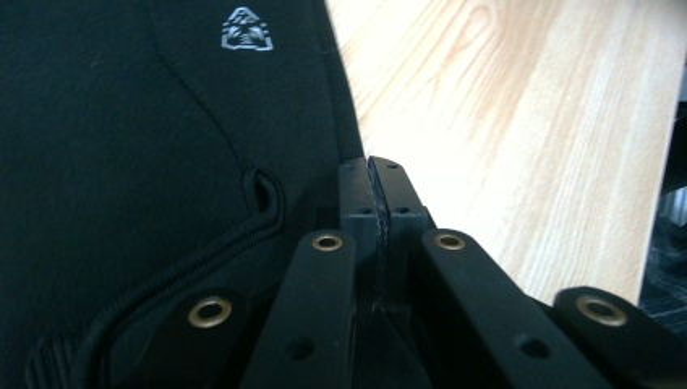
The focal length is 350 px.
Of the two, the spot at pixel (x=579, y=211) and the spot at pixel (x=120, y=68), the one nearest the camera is the spot at pixel (x=120, y=68).
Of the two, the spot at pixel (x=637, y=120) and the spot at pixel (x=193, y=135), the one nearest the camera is the spot at pixel (x=193, y=135).
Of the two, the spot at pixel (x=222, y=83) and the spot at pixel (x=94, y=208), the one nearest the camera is the spot at pixel (x=94, y=208).
